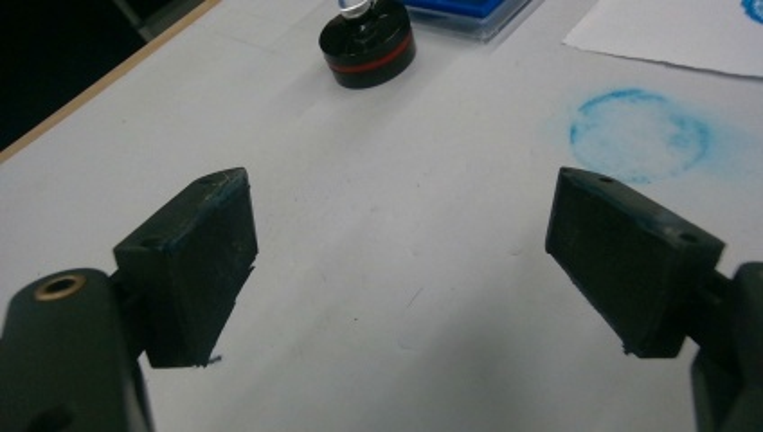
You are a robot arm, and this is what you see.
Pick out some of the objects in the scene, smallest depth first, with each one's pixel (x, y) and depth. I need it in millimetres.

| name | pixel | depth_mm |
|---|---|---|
| blue ink pad | [632, 135] | 151 |
| white paper sheet | [726, 36] | 162 |

